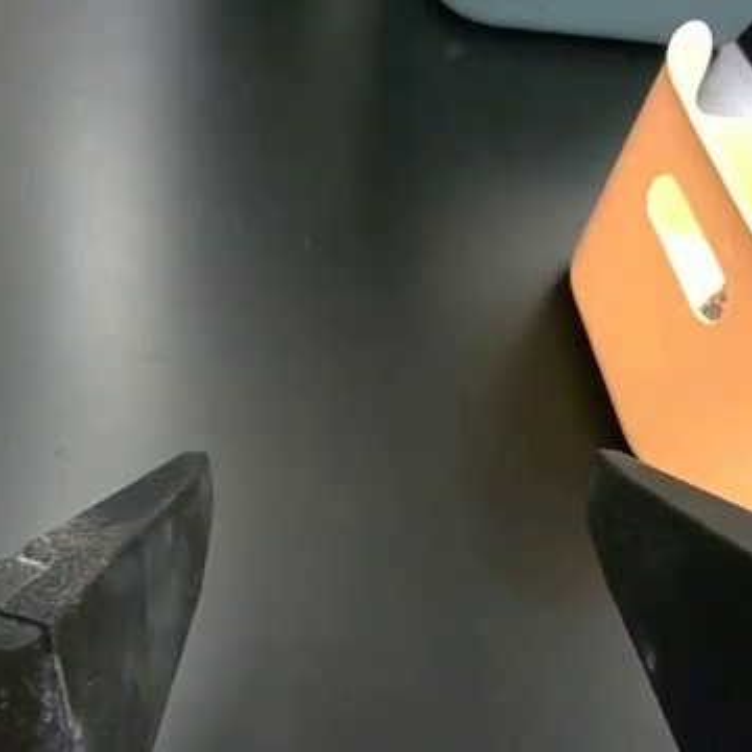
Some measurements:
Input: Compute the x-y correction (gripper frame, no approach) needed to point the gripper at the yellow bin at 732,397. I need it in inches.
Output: right: 4.6; down: 1.3
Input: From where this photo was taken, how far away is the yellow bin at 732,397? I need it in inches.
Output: 8.9
